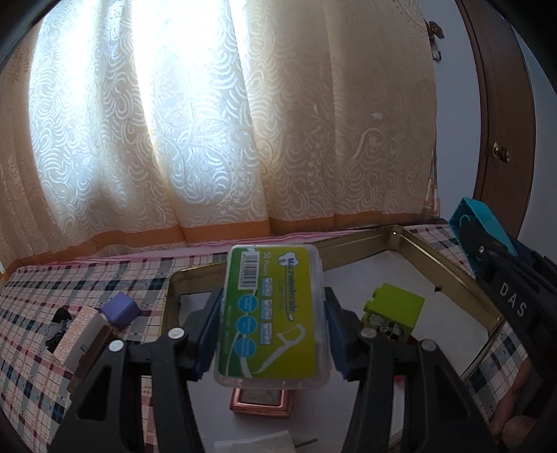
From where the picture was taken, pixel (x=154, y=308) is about 21.7 centimetres away.
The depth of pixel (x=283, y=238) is 33.5 centimetres.
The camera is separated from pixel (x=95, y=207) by 29.7 centimetres.
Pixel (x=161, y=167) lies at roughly 26.9 centimetres from the camera.
